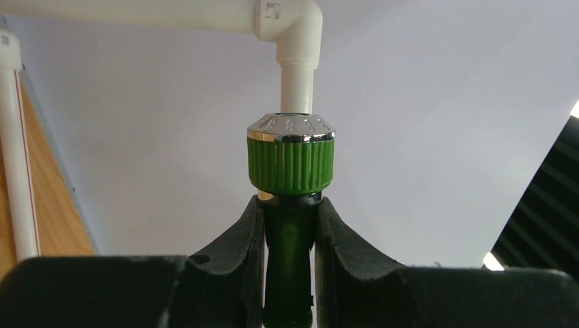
the green faucet at x=291, y=160 or the spot at x=187, y=163 farther away: The spot at x=187, y=163
camera depth of the spot at x=457, y=242: 28.4 inches
the spot at x=264, y=132 range from camera: 4.4 inches
the spot at x=363, y=47 distance from viewpoint: 18.6 inches
closer to viewer the spot at x=237, y=73 vs the spot at x=222, y=178: The spot at x=237, y=73
real distance the green faucet at x=291, y=160 to the spot at x=457, y=242: 29.7 inches
viewer distance to the spot at x=265, y=272: 4.8 inches
